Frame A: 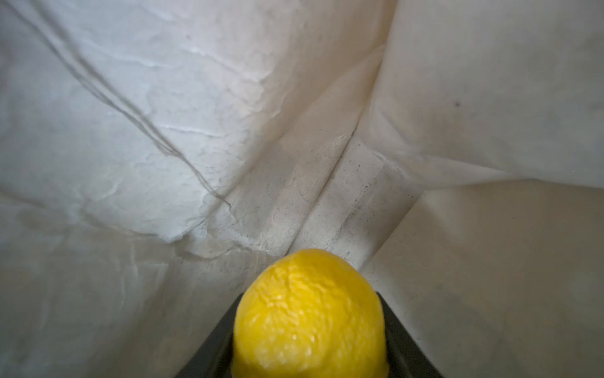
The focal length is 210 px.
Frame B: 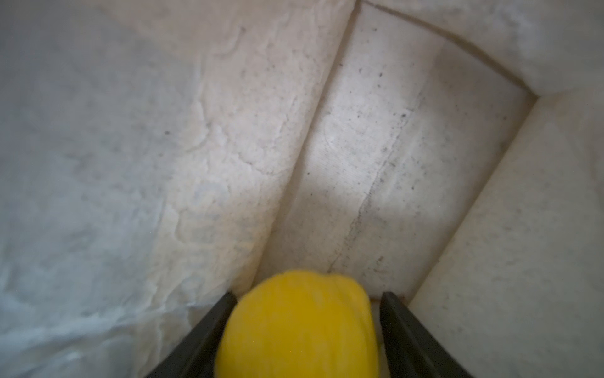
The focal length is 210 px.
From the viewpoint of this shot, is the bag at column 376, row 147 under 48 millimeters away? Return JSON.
{"value": false}
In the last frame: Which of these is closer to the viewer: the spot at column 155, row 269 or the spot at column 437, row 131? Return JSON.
{"value": "spot at column 155, row 269"}
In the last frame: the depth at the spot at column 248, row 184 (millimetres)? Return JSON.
{"value_mm": 82}
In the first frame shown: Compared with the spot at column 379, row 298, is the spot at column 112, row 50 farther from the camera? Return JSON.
{"value": false}
